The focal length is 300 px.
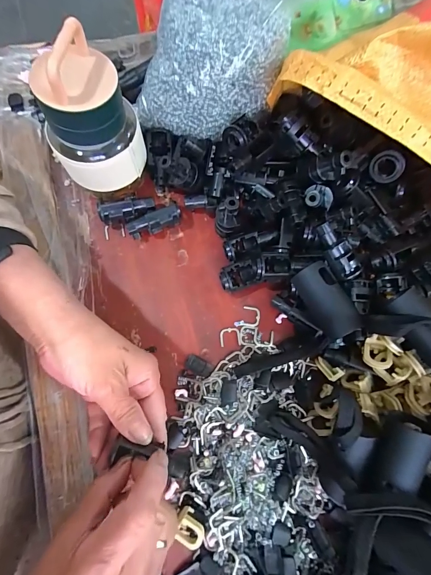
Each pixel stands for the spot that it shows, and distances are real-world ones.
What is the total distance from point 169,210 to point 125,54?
18.3cm

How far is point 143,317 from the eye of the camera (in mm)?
291

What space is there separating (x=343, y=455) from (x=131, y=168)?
11.68 inches

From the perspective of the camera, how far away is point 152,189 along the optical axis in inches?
12.60

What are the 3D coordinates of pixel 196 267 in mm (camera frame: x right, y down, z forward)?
(-19, -20, 305)

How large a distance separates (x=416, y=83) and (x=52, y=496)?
41.7 centimetres

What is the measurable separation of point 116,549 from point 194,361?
14.4 centimetres

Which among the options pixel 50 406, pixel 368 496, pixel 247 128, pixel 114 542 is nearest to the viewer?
pixel 114 542

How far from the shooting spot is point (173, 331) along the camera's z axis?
11.34 inches

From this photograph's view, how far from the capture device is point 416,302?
23.6cm

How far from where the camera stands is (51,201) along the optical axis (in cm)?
29.8

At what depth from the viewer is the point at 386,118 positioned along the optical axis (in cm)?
21.4

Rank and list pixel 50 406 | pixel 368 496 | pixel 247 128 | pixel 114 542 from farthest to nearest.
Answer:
1. pixel 247 128
2. pixel 50 406
3. pixel 368 496
4. pixel 114 542

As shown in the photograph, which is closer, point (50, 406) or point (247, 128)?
point (50, 406)

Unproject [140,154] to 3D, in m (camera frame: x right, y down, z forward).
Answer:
(-0.070, -0.123, 0.282)

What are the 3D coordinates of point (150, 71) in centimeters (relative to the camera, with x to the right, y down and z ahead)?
(-6.0, -19.9, 28.1)

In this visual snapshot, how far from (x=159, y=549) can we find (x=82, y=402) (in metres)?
0.128

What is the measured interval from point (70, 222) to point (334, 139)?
0.882 feet

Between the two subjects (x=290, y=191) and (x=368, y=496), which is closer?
(x=368, y=496)

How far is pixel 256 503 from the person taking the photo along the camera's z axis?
0.789 ft

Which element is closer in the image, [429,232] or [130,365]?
[130,365]

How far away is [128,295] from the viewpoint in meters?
0.292

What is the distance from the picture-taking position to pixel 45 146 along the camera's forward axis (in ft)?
1.062
